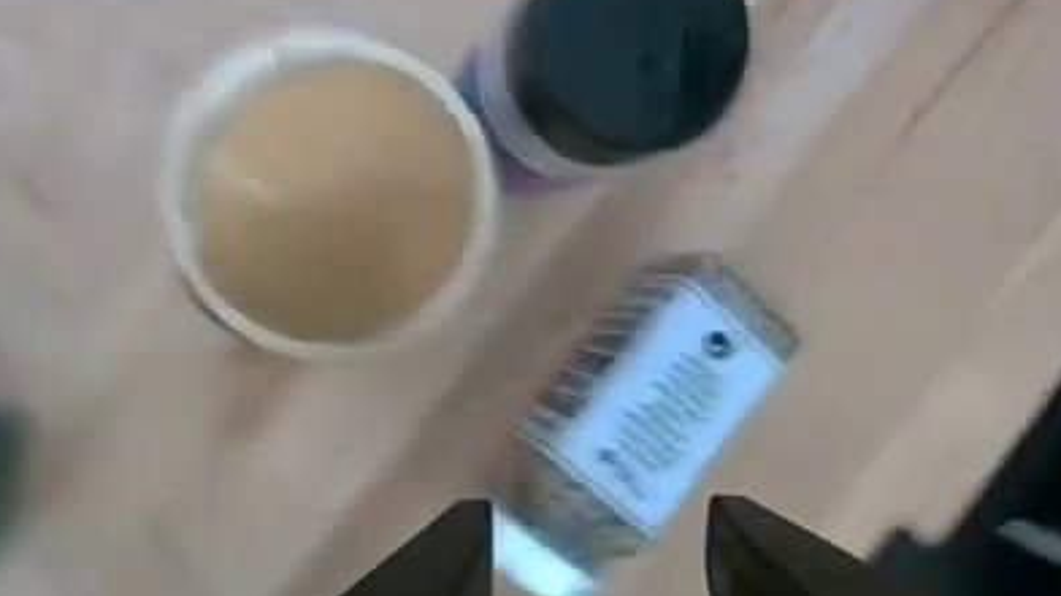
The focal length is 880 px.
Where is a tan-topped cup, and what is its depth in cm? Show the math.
Position in the image: (328, 185)
Opposite edges: (158, 193), (496, 193)
Size in pixels = 496 - 158 = 338 px
Real size ≈ 5.8 cm
Depth = focal length · real size / size in pixels = 880 · 5.8 / 338 = 15.1 cm
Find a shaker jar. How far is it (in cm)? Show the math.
Position in the image: (648, 426)
Opposite edges: (509, 580), (743, 281)
Size in pixels = √((743 - 509)² + (580 - 281)²) = 380 px
Real size ≈ 10.7 cm
Depth = focal length · real size / size in pixels = 880 · 10.7 / 380 = 24.8 cm
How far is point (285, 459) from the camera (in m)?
0.27
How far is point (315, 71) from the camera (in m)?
0.15
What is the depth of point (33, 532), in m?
0.25
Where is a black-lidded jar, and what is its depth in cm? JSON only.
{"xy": [640, 39], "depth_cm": 16.2}
